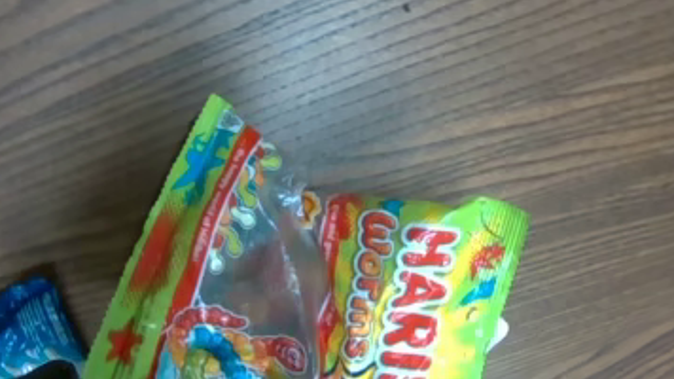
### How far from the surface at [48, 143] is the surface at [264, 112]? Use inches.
4.1 in.

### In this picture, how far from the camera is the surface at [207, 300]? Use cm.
27.6 cm.

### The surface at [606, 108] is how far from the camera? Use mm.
355 mm.

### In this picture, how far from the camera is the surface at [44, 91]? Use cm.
30.8 cm.

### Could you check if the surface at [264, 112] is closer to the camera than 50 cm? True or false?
True.

